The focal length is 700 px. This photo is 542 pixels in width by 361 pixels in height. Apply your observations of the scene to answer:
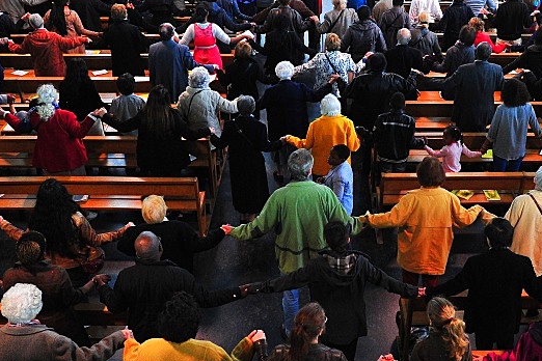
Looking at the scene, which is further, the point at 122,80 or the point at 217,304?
the point at 122,80

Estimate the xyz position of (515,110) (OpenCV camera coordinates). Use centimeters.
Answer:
(213, -61, 593)

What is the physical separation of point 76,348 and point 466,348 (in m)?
2.02

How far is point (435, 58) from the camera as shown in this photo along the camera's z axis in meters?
8.14

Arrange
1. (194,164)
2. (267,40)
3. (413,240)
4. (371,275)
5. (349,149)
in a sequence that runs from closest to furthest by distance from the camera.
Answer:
(371,275), (413,240), (349,149), (194,164), (267,40)

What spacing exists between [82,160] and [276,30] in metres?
2.96

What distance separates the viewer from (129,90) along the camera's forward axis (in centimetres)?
638

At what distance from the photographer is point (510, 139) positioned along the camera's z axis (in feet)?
20.0

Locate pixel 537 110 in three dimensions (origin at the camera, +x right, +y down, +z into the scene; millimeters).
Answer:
(2997, -785, 7644)

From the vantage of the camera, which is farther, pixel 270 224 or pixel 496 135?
pixel 496 135

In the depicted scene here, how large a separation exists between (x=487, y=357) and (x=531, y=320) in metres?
1.51

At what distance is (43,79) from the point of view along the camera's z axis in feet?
27.4

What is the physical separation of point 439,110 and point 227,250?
2.85 meters

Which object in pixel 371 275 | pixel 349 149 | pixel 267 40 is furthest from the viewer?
pixel 267 40

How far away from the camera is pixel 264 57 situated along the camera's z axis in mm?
10460

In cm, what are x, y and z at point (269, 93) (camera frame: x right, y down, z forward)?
(-1, -81, 658)

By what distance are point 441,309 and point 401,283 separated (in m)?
0.85

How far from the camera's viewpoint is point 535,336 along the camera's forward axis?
11.8ft

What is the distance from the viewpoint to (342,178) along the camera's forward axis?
213 inches

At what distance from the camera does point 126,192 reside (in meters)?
6.33

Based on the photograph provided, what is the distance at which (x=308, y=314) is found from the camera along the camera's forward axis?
3385 millimetres

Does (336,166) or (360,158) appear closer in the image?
(336,166)

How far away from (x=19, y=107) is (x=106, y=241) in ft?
12.7
